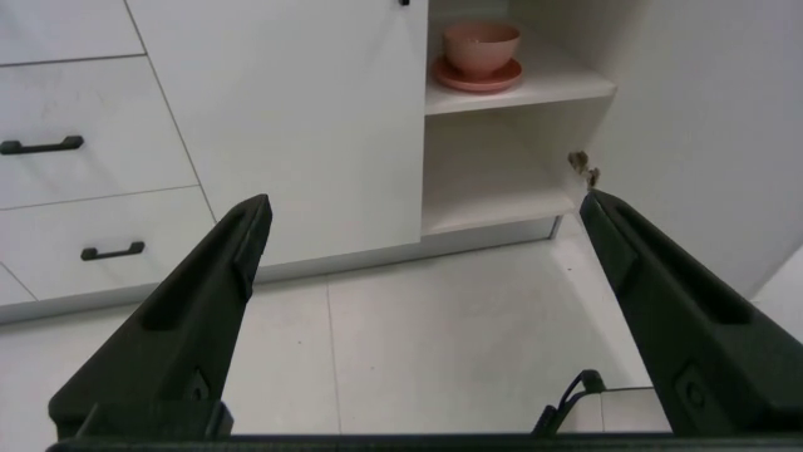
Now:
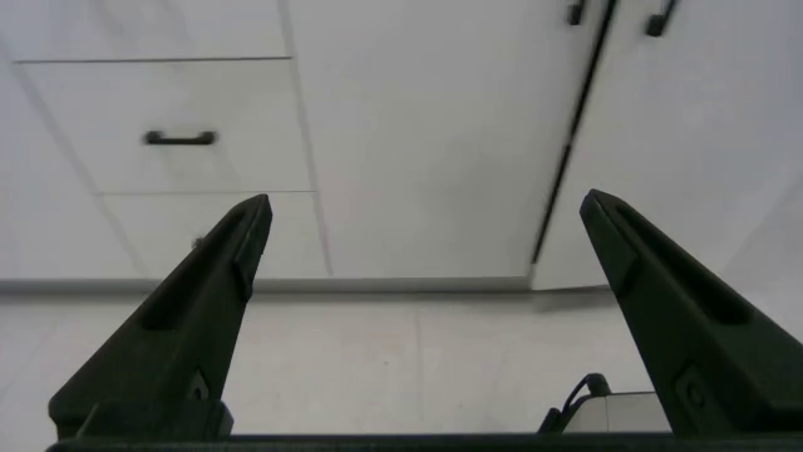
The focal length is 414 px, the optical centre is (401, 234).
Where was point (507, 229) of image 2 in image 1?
[391, 199]
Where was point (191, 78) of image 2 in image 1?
[42, 82]
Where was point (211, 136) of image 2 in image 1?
[77, 140]
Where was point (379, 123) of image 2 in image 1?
[245, 110]
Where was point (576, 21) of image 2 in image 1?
out of view
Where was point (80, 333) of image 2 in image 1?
out of view
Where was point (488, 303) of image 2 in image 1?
[394, 275]
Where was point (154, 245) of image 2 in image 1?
[40, 263]
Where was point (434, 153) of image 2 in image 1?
[305, 134]
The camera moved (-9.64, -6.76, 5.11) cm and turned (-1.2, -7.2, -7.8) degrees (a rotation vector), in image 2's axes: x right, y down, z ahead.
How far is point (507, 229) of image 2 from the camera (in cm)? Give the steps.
Same point in image 1: (391, 199)
Lens distortion: small
Without the rotation = (391, 199) rotated by (1.2, 7.2, 7.8) degrees = (449, 193)
Disparity in x = 449 - 507 = -58 px
Pixels from centre = 449 - 401 = 48 px
Depth = (focal length × move right - pixels from centre × move ahead) / disparity = (414 × (-9.64) - 48 × 5.11) / (-58) = (-3990.96 - 245.28) / (-58) = -4236.24 / (-58) = 73.0 cm
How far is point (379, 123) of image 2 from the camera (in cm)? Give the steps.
Same point in image 1: (245, 110)
Lens distortion: small
Without the rotation = (245, 110) rotated by (1.2, 7.2, 7.8) degrees = (319, 89)
Disparity in x = 319 - 379 = -60 px
Pixels from centre = 319 - 401 = -82 px
Depth = (focal length × move right - pixels from centre × move ahead) / disparity = (414 × (-9.64) - (-82) × 5.11) / (-60) = (-3990.96 - (-419.02)) / (-60) = -3571.94 / (-60) = 59.5 cm
